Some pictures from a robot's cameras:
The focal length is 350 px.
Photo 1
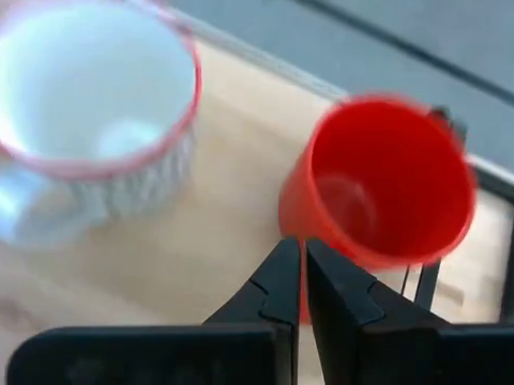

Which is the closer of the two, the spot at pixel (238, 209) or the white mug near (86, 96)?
the white mug near (86, 96)
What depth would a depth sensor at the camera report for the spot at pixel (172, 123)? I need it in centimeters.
14.1 cm
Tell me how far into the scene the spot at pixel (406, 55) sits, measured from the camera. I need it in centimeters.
167.1 cm
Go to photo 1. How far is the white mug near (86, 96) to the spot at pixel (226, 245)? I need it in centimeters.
12.6 cm
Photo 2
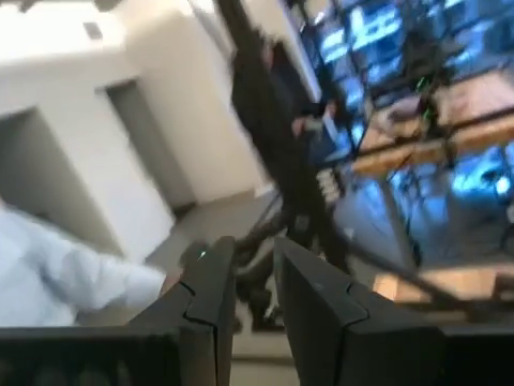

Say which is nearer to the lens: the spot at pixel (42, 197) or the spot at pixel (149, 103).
the spot at pixel (42, 197)
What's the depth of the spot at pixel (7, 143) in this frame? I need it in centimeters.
408.7 cm
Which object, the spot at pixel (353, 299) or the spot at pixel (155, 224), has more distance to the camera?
the spot at pixel (155, 224)
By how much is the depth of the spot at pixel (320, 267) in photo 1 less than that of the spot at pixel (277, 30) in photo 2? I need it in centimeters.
399.3 cm
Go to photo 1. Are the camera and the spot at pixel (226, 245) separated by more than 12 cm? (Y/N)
Y
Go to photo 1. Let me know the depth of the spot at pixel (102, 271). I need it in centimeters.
21.9 cm
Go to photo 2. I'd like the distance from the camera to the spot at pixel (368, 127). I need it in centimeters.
232.9 cm
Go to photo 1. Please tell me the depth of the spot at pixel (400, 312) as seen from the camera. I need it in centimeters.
6.0 cm
